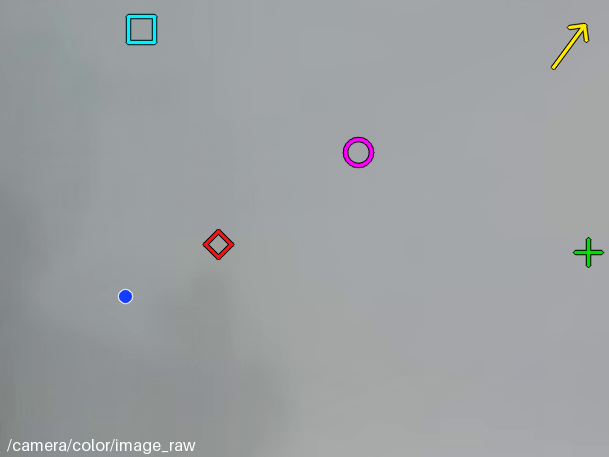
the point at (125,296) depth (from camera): 15.8 inches
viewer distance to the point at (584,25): 18.9 inches
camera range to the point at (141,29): 19.5 inches
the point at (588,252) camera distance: 15.8 inches
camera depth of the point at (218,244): 16.3 inches
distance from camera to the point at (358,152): 17.3 inches
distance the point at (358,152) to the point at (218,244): 3.0 inches
